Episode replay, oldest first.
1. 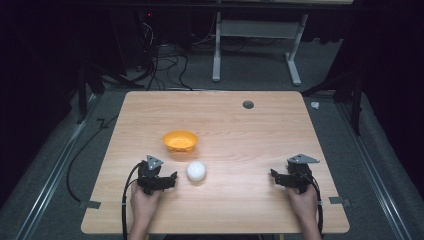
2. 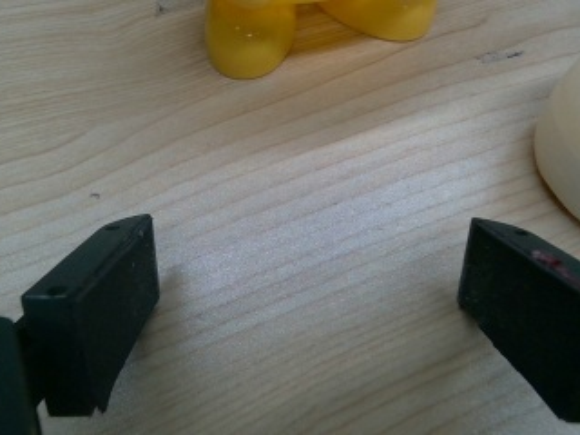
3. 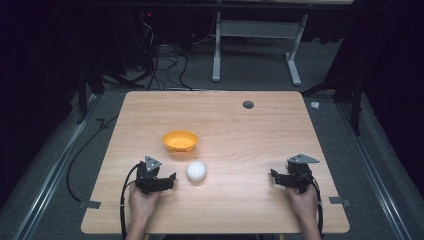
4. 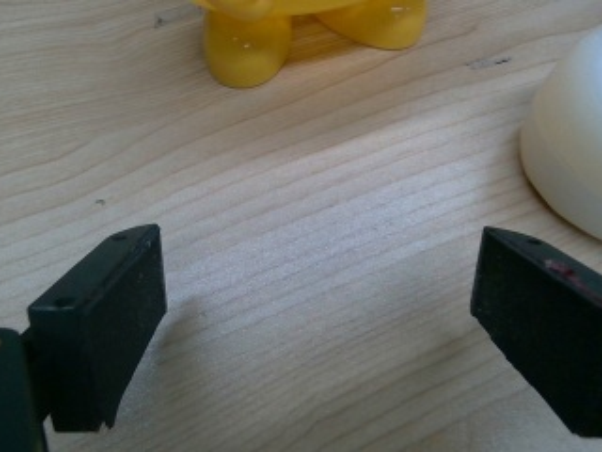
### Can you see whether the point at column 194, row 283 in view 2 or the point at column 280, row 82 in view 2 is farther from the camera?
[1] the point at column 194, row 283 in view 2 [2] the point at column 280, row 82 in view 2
[2] the point at column 280, row 82 in view 2

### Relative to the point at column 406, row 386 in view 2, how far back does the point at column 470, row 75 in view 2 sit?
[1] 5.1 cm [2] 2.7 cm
[1] 5.1 cm

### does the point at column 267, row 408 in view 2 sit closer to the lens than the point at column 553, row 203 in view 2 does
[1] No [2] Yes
[2] Yes

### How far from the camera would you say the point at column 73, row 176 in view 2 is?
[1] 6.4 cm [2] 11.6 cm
[2] 11.6 cm

